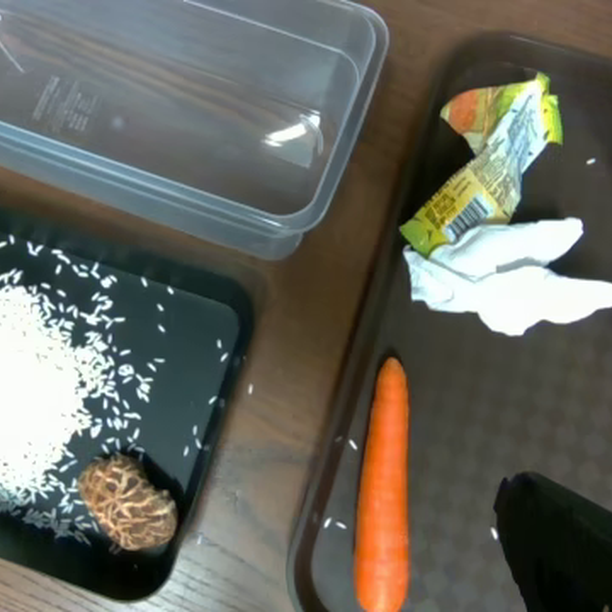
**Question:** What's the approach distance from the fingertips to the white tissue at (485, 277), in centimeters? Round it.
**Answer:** 23 cm

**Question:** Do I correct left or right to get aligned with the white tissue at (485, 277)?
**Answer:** right

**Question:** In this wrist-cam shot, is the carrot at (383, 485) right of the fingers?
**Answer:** yes

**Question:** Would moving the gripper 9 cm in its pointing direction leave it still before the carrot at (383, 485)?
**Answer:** yes

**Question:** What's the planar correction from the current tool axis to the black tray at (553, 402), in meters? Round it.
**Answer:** right 0.19 m, down 0.13 m

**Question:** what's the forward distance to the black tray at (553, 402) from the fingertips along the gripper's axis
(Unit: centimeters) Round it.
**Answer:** 21 cm

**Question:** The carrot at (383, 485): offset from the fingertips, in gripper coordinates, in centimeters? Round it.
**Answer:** right 8 cm, down 16 cm, forward 17 cm

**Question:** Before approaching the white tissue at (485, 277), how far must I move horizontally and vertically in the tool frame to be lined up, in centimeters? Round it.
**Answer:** right 14 cm, down 6 cm

